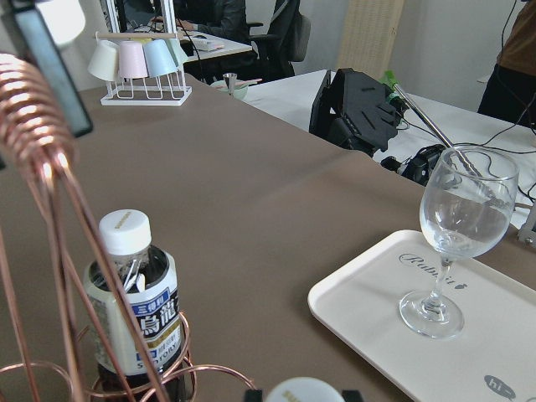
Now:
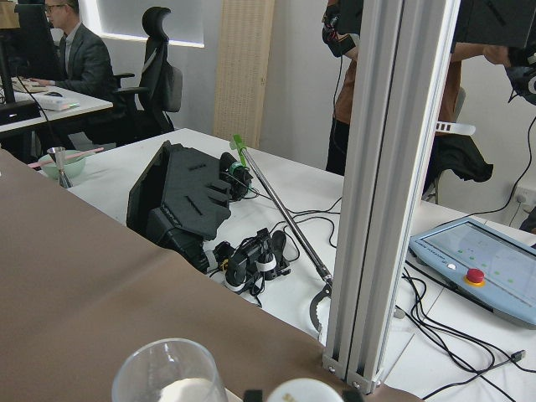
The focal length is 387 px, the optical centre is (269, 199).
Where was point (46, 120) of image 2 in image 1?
[198, 58]
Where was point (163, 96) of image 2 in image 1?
[291, 45]
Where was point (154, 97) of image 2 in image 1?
[283, 45]
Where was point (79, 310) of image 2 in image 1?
[293, 182]
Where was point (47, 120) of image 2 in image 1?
[199, 58]
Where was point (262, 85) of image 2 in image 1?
[392, 36]
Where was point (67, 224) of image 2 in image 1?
[260, 127]
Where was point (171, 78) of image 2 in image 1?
[300, 26]
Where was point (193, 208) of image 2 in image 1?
[367, 122]
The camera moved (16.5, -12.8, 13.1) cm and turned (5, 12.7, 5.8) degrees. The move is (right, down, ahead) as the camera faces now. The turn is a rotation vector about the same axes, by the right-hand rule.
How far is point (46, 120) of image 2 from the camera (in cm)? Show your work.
In image 1: (198, 58)
Lens distortion: small
Corrected for the turn = (198, 58) rotated by (-5, -12.7, -5.8) degrees = (94, 99)
Shift in x = 94 - 46 = 48 px
Pixels from centre = 94 - 269 = -175 px
Depth = (focal length * move right - pixels from centre * move ahead) / shift = (387 * 16.5 - (-175) * 13.1) / 48 = (6385.5 - (-2292.5)) / 48 = 8678 / 48 = 180.8 cm
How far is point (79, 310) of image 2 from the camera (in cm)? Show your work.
In image 1: (293, 182)
Lens distortion: small
Corrected for the turn = (293, 182) rotated by (-5, -12.7, -5.8) degrees = (207, 218)
Shift in x = 207 - 79 = 128 px
Pixels from centre = 207 - 269 = -62 px
Depth = (focal length * move right - pixels from centre * move ahead) / shift = (387 * 16.5 - (-62) * 13.1) / 128 = (6385.5 - (-812.2)) / 128 = 7197.7 / 128 = 56.2 cm
